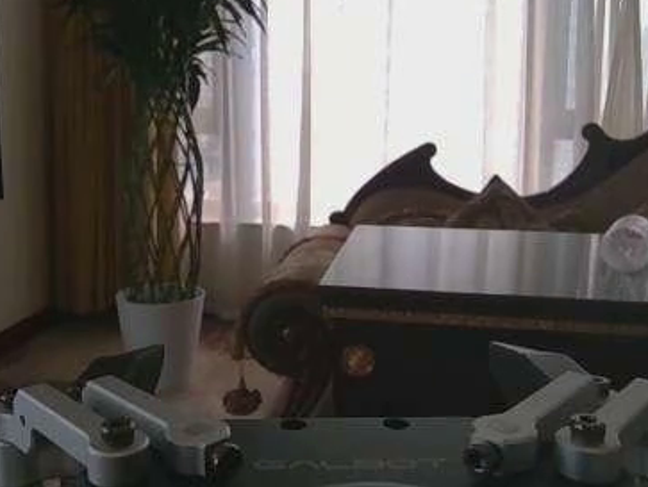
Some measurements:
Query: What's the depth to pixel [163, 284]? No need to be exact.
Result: About 2.6 m
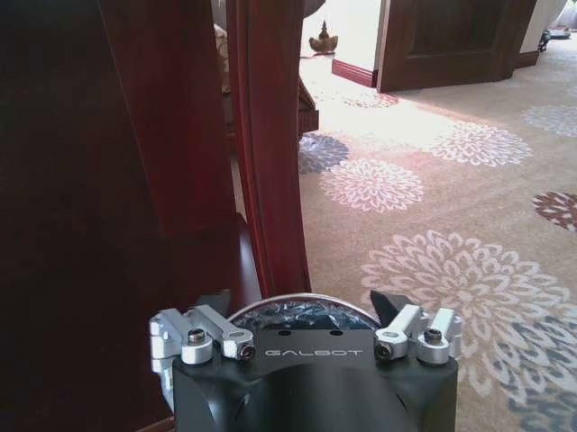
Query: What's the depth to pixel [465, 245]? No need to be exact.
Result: About 0.9 m
